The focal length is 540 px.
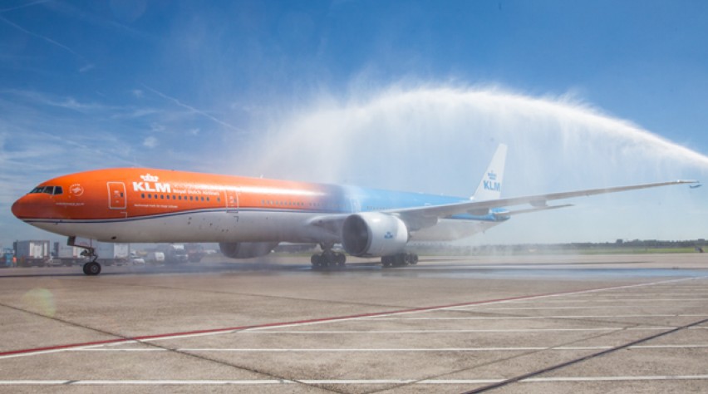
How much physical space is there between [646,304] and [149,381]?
8802 mm

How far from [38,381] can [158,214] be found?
17259 millimetres

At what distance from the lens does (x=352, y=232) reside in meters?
24.9

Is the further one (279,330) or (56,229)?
(56,229)

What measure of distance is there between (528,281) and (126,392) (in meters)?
14.0

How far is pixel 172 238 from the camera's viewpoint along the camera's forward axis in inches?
874

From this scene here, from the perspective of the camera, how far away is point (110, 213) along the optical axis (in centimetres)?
1992

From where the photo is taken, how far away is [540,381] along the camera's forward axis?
4.41 m

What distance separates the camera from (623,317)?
26.3 feet

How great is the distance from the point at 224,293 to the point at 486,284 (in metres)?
7.08

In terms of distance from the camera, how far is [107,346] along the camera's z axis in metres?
6.02

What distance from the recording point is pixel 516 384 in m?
4.34

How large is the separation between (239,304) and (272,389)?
6132mm

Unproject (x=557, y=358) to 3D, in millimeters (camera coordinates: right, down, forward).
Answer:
(1987, 1581, 5258)

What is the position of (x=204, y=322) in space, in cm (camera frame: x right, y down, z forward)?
(-218, 183, 781)

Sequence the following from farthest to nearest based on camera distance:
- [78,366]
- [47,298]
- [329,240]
1. [329,240]
2. [47,298]
3. [78,366]

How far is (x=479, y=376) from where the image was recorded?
15.1 ft

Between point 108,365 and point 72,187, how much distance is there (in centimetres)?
1665

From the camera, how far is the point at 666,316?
8219 millimetres

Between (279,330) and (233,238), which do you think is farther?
(233,238)

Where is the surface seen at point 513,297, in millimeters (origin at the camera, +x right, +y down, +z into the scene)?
(3374, 2112, 11336)

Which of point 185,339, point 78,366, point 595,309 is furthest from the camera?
point 595,309

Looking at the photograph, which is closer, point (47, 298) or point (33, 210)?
point (47, 298)
